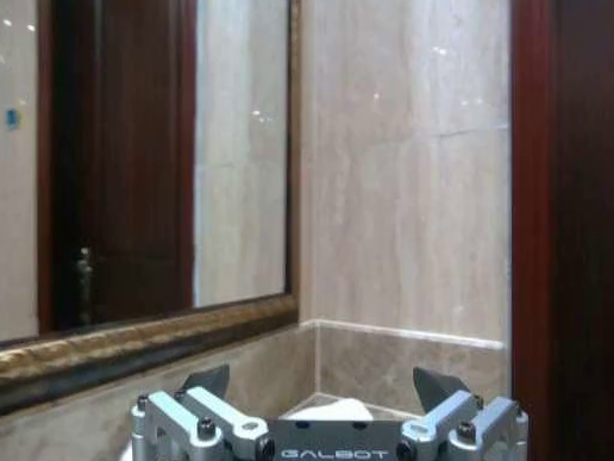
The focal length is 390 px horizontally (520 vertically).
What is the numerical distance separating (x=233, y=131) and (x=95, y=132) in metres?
0.713

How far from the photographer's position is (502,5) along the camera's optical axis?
0.708 meters

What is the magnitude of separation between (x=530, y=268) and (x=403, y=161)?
0.268 meters

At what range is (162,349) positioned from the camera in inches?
18.17

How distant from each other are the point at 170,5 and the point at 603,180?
1197 millimetres

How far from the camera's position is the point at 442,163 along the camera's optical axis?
744 mm

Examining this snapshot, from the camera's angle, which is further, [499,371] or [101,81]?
[101,81]

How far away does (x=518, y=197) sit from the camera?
25.78 inches

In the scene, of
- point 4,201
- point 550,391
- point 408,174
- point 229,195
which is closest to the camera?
point 550,391

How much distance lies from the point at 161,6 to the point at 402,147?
0.922m

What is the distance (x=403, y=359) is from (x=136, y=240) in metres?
0.949

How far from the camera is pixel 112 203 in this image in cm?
135.4

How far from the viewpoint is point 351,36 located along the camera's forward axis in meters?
0.841

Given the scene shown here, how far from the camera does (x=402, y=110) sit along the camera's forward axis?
0.783 metres

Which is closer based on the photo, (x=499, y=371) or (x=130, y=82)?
(x=499, y=371)

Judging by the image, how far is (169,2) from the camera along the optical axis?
1.237 m

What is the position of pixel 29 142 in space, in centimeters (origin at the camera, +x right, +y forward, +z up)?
(-110.1, 152.6, 26.1)

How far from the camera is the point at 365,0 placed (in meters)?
0.831

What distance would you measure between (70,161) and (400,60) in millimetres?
1275

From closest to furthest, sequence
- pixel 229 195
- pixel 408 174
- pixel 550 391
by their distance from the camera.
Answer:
1. pixel 550 391
2. pixel 408 174
3. pixel 229 195

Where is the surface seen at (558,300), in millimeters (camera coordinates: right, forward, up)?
(461, 710, -97)

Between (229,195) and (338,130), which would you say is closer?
(338,130)

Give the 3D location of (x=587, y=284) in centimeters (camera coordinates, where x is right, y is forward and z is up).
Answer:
(50.2, 69.5, -7.2)
